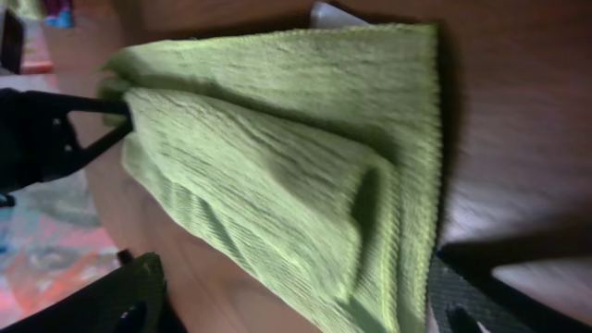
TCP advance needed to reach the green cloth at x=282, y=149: 3.7 centimetres
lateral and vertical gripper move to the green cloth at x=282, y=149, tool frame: left: 0.4 centimetres, then up: 2.8 centimetres
